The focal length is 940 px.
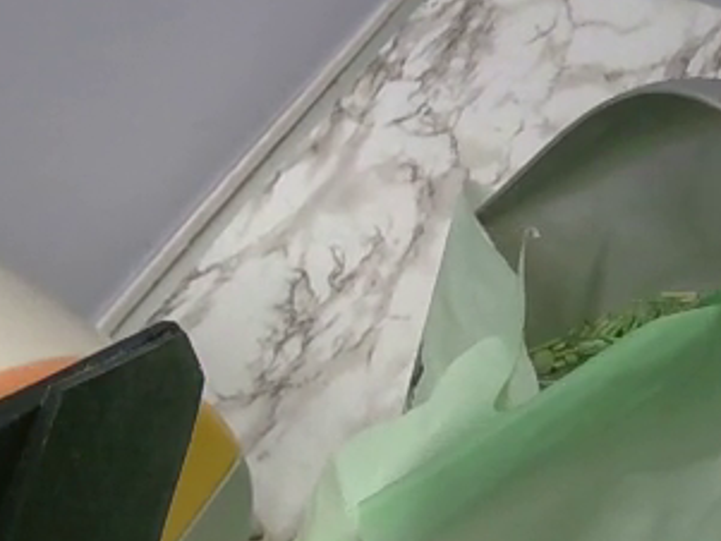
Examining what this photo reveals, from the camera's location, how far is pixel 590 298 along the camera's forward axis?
288 millimetres

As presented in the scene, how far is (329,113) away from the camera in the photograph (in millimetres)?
699

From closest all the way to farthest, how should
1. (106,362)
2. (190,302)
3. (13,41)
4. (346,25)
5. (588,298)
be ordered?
1. (106,362)
2. (588,298)
3. (13,41)
4. (190,302)
5. (346,25)

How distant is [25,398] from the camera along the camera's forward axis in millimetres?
115

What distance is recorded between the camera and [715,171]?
0.753 ft

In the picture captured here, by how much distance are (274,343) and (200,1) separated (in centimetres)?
23.0

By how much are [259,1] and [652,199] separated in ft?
1.548

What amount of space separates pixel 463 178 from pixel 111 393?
0.516 meters

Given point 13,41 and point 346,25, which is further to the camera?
point 346,25

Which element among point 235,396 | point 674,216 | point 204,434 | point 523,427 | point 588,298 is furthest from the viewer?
point 235,396

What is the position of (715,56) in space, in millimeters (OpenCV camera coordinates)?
(240, -145, 604)

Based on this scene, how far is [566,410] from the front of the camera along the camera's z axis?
0.717 feet

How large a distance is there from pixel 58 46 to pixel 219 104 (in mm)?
131

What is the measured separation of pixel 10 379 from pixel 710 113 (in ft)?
0.850

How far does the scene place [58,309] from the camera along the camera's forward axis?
437mm

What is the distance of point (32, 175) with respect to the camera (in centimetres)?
59.9

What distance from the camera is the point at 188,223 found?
687mm

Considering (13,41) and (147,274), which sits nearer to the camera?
(13,41)

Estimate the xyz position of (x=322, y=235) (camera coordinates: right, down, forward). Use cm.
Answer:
(-2.4, -2.4, 64.1)

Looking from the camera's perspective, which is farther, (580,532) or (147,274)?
(147,274)

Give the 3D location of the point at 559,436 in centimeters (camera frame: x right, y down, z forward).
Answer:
(4.7, 4.0, 22.1)

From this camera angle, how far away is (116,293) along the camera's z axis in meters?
0.675

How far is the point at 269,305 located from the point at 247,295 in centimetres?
2.0
